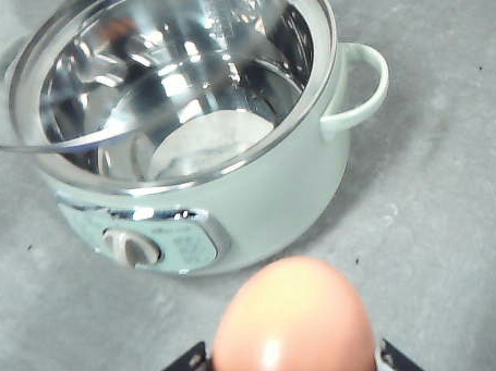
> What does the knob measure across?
approximately 3.9 centimetres
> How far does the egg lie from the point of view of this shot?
approximately 10.8 centimetres
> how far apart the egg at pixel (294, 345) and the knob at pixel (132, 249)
approximately 25.6 centimetres
